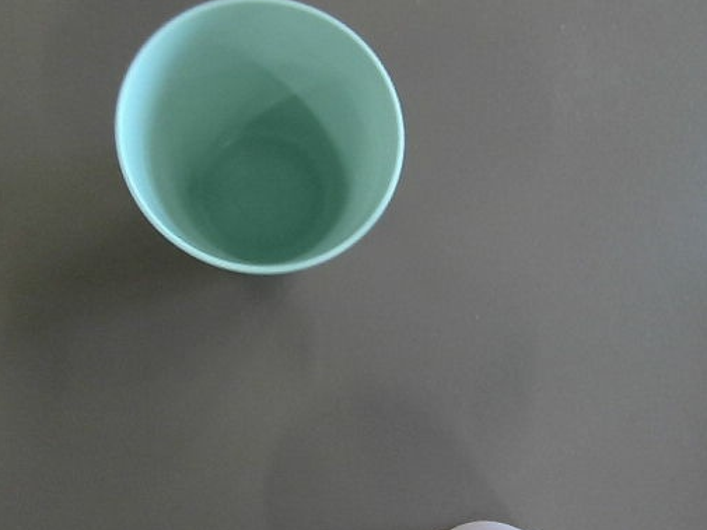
Operator: How far back from the lens is the spot at column 475, row 262 in centimeters?
Robot: 26.2 cm
Operator: I'm checking: the spot at column 427, row 190 further than 20 cm from the camera?
Robot: yes
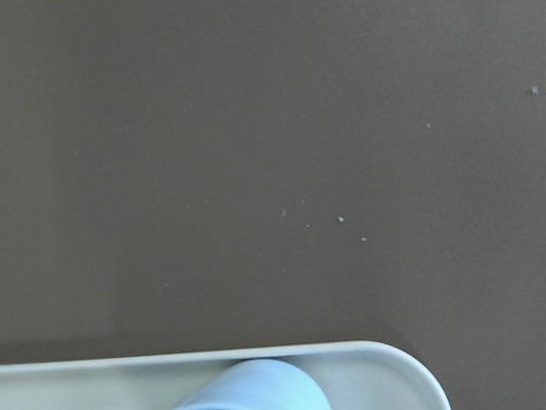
Operator: How far back from the lens is the spot at column 3, row 31 in centimeters?
Robot: 25.5 cm
Operator: I'm checking: the spot at column 422, row 83 further than 40 cm from the camera?
Robot: no
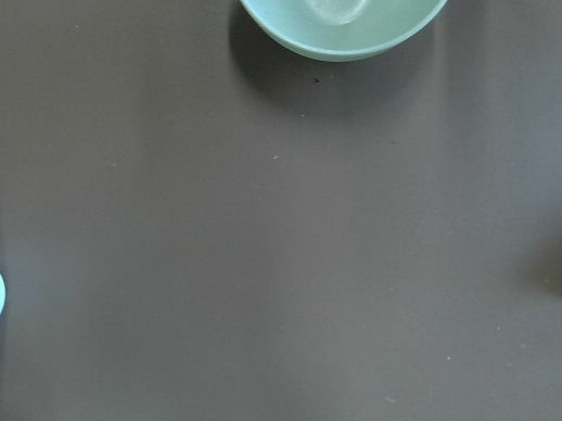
Operator: How far back from the lens is the spot at column 93, row 246 in centimeters?
Robot: 33.7 cm
Operator: I'm checking: the spot at column 557, row 366 further than 20 cm from the camera?
Robot: yes
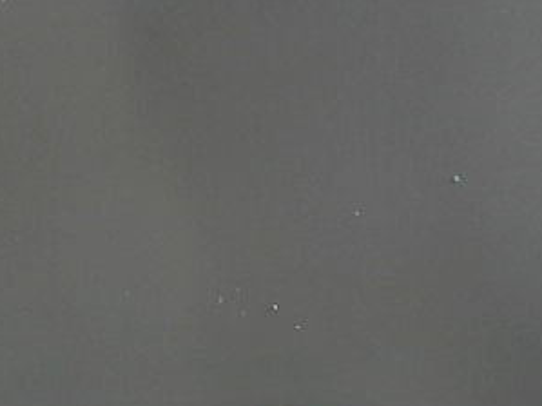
Operator: How far back from the lens is the spot at column 115, row 135 in centimeters?
Robot: 38.8 cm
Operator: I'm checking: the spot at column 176, row 142 further than 20 cm from the camera?
Robot: yes
